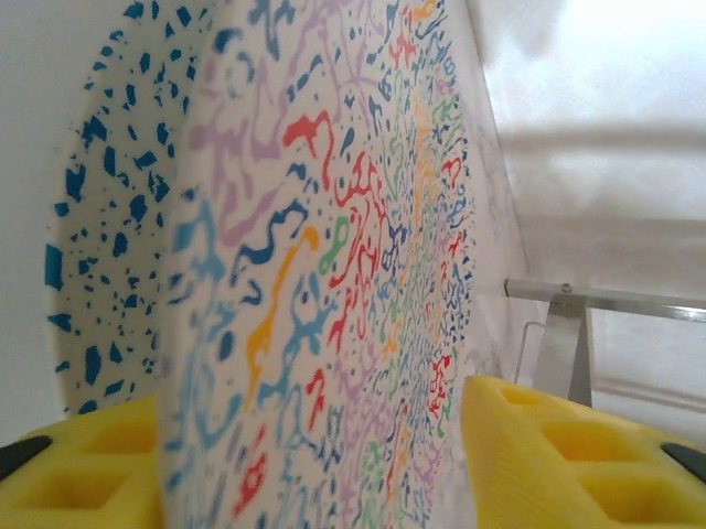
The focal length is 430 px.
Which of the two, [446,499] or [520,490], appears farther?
[446,499]

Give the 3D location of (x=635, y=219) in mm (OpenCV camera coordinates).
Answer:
(262, -39, 394)

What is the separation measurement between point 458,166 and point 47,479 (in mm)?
249

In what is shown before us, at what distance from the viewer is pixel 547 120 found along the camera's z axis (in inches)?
13.95

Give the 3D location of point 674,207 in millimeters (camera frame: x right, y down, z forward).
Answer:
(277, -47, 367)

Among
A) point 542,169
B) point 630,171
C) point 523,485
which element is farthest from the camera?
point 542,169

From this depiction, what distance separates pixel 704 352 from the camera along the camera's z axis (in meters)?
0.507

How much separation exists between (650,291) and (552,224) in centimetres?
13.7

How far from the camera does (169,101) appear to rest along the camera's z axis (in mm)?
108

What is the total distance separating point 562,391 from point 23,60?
0.404m

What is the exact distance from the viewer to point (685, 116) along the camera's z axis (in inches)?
12.07

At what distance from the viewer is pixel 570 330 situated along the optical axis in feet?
1.315

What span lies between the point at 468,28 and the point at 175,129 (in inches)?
10.77

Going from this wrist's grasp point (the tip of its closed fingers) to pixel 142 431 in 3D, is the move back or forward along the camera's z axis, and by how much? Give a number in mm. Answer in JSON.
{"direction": "back", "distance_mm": 23}

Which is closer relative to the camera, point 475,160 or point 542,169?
point 475,160

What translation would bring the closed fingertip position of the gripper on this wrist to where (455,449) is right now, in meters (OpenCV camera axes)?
(0.082, 0.121, 0.251)

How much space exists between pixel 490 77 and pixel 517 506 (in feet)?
1.137

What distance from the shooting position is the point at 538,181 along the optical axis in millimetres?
407

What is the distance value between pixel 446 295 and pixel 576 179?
0.711 ft

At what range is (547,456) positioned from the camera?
0.061 meters

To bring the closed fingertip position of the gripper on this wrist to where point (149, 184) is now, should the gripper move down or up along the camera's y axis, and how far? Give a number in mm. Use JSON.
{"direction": "up", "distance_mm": 49}

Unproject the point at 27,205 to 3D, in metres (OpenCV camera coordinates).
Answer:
(-0.074, -0.013, 0.097)

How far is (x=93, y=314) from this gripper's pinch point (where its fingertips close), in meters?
0.062

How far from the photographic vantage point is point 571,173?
384 millimetres

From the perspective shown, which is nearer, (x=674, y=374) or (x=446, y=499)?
(x=446, y=499)

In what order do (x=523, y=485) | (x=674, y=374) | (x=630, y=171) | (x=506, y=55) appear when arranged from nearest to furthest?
1. (x=523, y=485)
2. (x=506, y=55)
3. (x=630, y=171)
4. (x=674, y=374)

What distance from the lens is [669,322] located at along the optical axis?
0.491m
